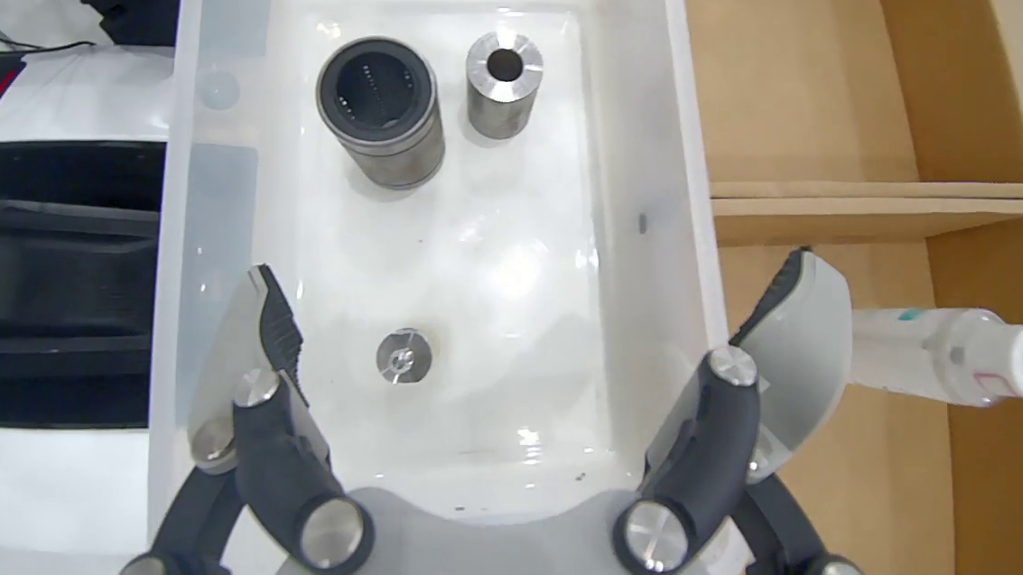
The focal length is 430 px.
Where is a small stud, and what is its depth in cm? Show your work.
Position in the image: (406, 357)
Opposite edges: (376, 356), (432, 356)
Span in the image = 432 - 376 = 56 px
Physical span ≈ 2.5 cm
Depth = focal length * physical span / span in the image = 430 * 2.5 / 56 = 19.2 cm
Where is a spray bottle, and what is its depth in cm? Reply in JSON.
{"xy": [945, 353], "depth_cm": 15.6}
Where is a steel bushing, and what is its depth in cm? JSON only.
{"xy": [501, 90], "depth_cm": 20.7}
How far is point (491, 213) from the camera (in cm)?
24.9
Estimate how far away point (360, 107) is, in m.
0.21
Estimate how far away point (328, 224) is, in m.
0.24
